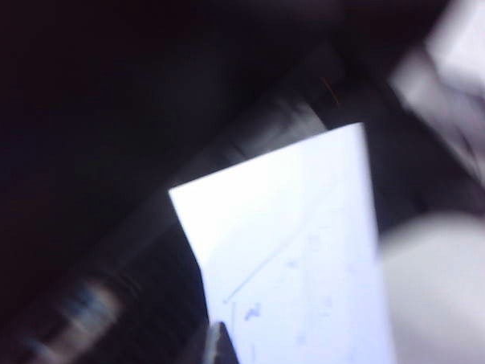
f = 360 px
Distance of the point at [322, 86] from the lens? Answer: ~644 mm.
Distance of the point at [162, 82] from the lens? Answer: ~347 mm.
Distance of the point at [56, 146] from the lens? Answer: ~309 mm.
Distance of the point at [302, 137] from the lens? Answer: ~630 mm.
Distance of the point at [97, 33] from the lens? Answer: ~286 mm.
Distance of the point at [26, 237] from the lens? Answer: ~329 mm.
